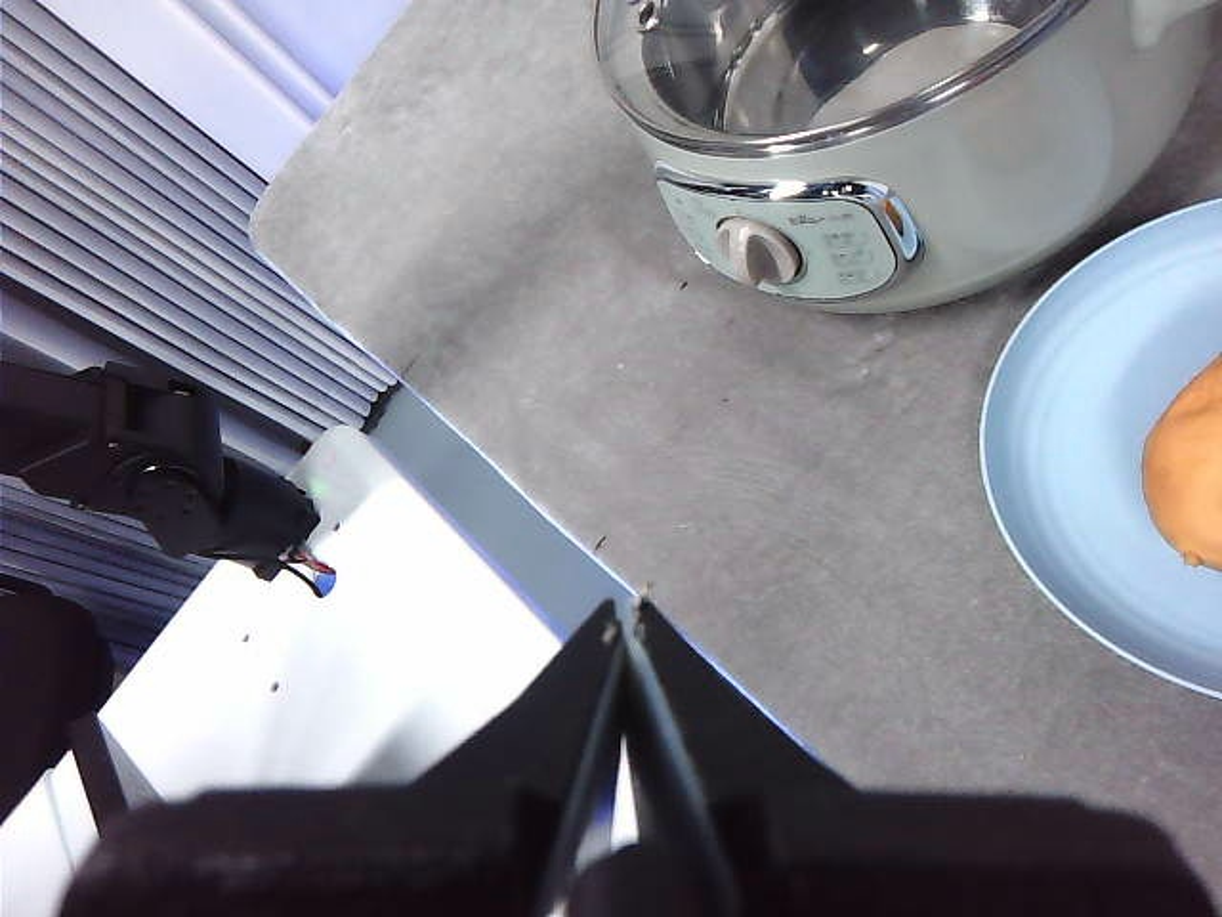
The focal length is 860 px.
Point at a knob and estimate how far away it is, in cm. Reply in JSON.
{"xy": [760, 256], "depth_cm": 37.0}
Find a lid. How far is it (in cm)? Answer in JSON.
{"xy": [728, 77], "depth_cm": 45.8}
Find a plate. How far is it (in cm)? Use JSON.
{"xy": [1127, 329], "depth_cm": 36.0}
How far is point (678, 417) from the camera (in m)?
0.466
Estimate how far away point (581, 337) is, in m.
0.525
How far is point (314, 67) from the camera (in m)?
1.355
